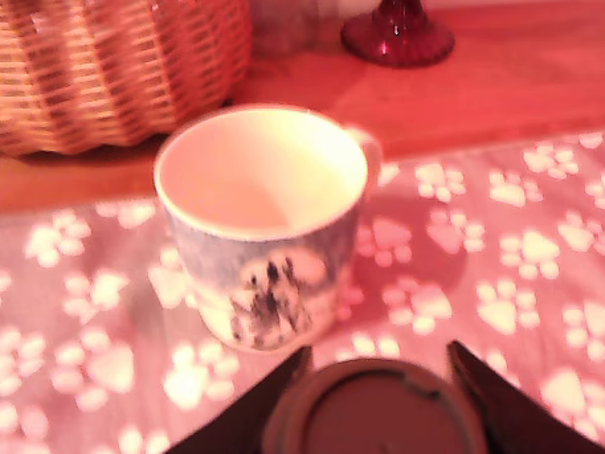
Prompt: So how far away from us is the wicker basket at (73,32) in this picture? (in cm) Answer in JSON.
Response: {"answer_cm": 30.4}

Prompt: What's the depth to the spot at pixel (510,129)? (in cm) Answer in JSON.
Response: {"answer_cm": 39.6}

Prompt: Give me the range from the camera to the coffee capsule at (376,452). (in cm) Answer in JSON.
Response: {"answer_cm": 8.3}

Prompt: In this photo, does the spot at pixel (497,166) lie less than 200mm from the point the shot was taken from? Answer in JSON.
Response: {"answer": false}

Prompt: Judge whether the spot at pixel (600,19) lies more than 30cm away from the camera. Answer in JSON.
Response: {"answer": true}

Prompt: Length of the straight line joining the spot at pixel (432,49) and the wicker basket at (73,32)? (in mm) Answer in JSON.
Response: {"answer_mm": 266}

